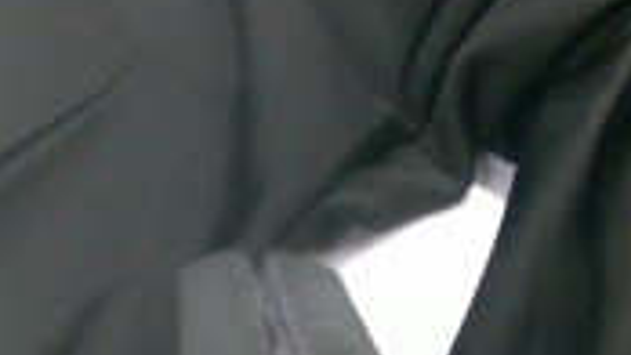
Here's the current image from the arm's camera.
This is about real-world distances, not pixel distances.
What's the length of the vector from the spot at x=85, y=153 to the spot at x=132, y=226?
0.8 inches

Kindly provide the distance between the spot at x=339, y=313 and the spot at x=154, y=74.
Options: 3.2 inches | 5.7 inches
3.2 inches

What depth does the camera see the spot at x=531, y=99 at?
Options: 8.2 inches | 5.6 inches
5.6 inches

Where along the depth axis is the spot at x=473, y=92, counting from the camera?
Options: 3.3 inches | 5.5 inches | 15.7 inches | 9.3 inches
5.5 inches

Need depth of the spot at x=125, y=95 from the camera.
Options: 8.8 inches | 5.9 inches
5.9 inches

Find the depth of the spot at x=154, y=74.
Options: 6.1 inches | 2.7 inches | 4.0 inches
6.1 inches

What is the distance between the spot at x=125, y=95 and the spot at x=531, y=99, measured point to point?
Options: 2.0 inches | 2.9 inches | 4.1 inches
2.9 inches

